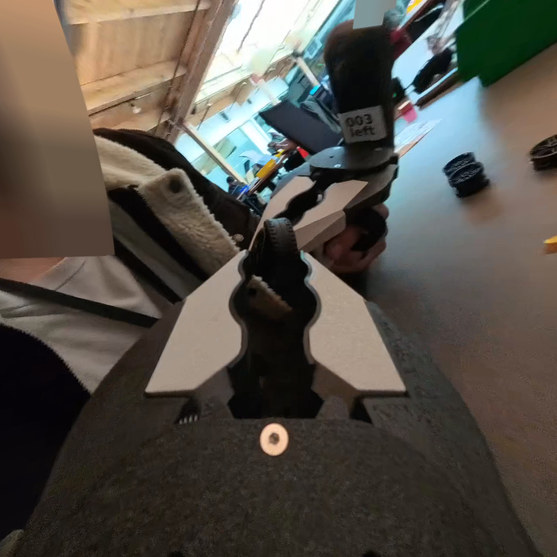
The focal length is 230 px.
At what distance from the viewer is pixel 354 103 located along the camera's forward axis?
191mm

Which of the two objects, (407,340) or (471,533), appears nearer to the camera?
(471,533)

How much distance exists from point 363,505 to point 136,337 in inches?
9.76

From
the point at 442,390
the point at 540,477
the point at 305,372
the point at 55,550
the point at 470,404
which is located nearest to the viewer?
the point at 55,550

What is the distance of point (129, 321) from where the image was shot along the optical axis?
23.3 centimetres

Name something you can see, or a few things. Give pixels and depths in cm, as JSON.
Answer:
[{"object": "tyre", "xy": [278, 233], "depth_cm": 13.5}]

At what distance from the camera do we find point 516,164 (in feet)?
0.762

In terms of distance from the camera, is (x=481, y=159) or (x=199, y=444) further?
(x=481, y=159)

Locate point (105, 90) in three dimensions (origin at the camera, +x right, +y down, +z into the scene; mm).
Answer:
(-2621, -2840, 3539)

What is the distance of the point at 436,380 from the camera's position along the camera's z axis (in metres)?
0.065

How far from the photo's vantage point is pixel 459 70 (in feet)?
1.216

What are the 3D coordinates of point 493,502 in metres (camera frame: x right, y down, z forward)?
(0.041, 0.042, 0.044)

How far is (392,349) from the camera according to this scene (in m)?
0.074

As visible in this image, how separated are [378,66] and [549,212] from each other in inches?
6.68

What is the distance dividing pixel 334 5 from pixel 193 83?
123.34 inches

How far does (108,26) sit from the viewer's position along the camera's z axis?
116.43 inches

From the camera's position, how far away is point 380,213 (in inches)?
7.80

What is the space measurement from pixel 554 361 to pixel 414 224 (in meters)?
0.194
